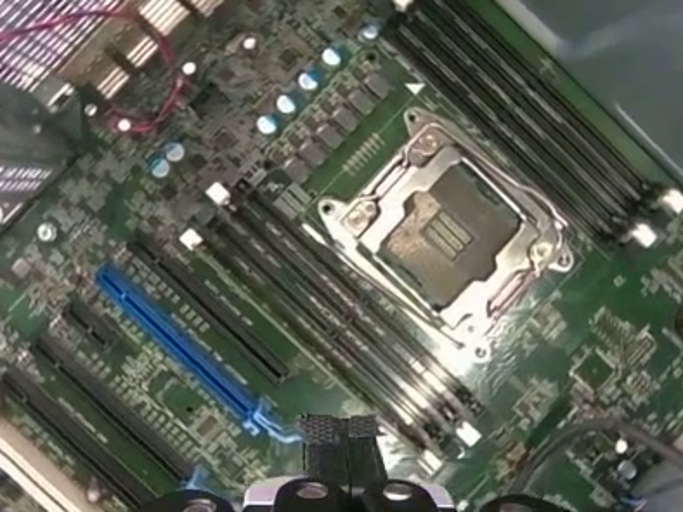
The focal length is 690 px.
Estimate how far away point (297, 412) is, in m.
0.309
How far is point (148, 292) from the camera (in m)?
0.307
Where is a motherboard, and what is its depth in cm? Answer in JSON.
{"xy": [382, 214], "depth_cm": 30.5}
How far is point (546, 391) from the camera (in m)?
0.313
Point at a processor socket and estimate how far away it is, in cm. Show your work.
Location: (448, 231)
Edge pixels: (395, 297), (497, 166)
Apparent size = √((497 - 395)² + (297 - 166)²) = 166 px
Actual size ≈ 7.6 cm
Depth = focal length · actual size / apparent size = 690 · 7.6 / 166 = 31.6 cm
